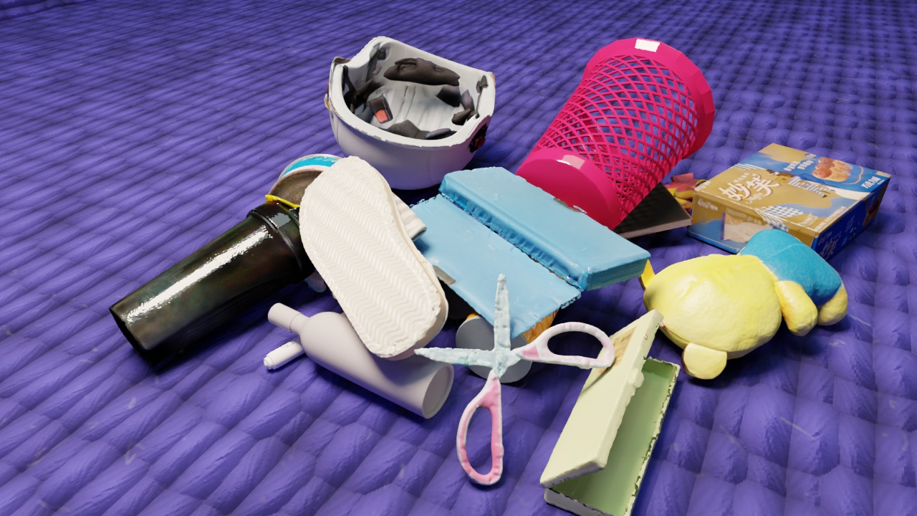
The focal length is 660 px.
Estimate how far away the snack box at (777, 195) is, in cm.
82.6
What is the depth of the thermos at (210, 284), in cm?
69.2
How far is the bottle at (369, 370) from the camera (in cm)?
61.7
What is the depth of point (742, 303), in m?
0.62
